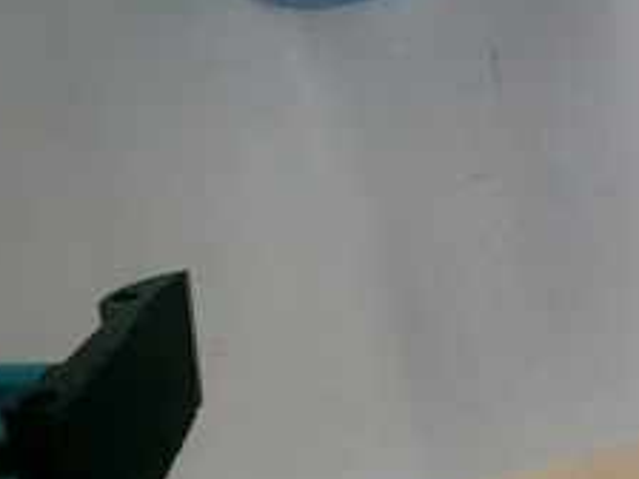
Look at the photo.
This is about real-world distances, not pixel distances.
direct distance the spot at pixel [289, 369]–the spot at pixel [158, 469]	7 inches
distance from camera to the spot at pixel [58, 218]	10 inches
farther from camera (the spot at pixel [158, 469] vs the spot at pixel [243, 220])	the spot at pixel [243, 220]
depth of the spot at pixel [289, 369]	10 inches
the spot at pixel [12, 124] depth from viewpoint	9 inches
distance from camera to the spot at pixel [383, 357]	10 inches
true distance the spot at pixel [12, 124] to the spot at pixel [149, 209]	2 inches
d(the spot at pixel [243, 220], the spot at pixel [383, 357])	3 inches
